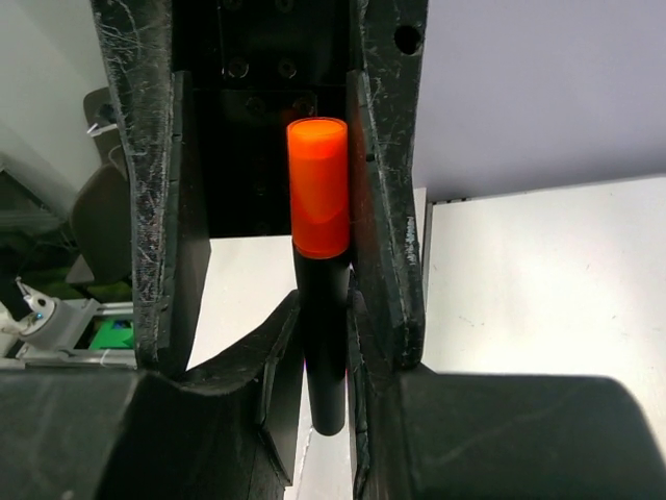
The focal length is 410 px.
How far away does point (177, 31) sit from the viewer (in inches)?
4.06

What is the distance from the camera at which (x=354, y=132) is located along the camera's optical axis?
10.8 cm

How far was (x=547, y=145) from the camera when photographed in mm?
726

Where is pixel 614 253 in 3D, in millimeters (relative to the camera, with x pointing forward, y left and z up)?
(621, -419, -10)

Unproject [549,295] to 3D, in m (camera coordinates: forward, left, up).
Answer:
(0.615, -0.315, -0.073)

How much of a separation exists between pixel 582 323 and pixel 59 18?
2.726 metres

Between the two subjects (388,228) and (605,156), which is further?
(605,156)

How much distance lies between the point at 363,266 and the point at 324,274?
0.014 metres

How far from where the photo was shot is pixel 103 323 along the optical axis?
94.8 cm

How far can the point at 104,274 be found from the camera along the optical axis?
1.724m

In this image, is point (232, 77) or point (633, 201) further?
point (633, 201)

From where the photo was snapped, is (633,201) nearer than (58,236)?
Yes

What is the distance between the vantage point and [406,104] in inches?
4.10

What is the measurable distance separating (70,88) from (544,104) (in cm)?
265.5

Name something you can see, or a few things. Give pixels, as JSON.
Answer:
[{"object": "marker", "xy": [328, 365]}]

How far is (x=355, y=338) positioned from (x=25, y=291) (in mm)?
1066

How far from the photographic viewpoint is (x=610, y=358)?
530 mm

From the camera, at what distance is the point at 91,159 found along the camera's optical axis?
8.338 feet
